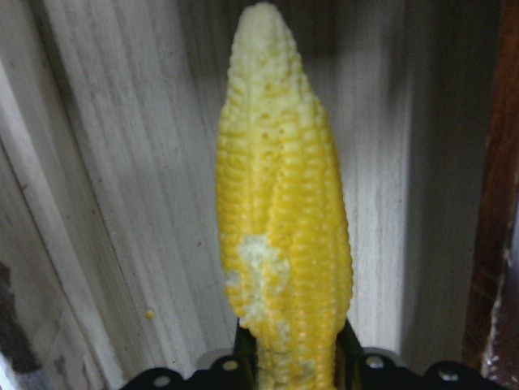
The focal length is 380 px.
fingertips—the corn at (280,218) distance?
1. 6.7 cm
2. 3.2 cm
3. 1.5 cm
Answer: 1.
